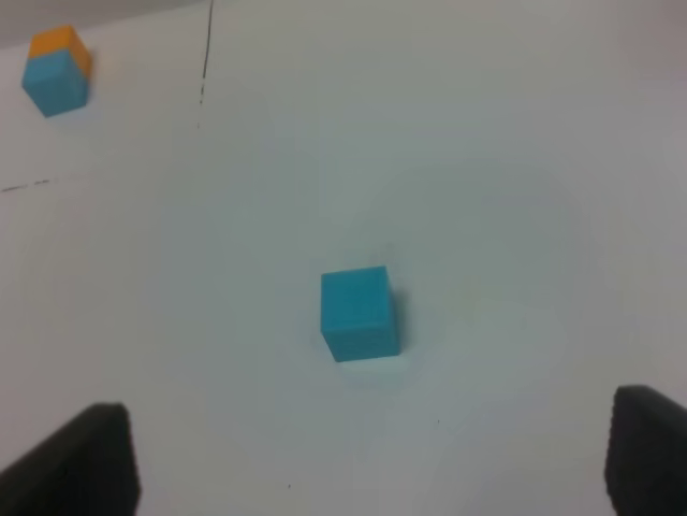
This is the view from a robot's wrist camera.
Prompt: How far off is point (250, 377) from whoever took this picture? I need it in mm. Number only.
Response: 408

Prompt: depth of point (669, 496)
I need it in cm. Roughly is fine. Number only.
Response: 10

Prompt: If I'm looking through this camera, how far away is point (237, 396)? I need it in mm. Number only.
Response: 402

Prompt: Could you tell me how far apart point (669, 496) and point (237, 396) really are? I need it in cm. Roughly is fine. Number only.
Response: 33

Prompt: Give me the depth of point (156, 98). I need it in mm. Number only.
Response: 593

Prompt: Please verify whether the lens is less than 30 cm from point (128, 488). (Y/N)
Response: Y

